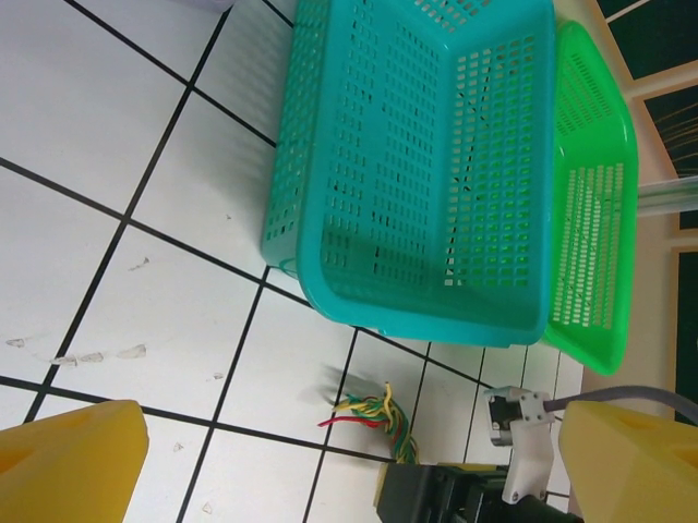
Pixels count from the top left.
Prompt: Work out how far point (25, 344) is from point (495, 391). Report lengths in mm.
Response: 299 mm

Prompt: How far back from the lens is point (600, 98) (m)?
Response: 0.575 m

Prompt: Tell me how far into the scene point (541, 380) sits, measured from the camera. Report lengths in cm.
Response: 58.9 cm

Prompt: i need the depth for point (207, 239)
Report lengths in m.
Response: 0.285 m

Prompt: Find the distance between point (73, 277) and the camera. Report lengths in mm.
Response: 233 mm

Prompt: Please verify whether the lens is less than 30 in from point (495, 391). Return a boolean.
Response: True

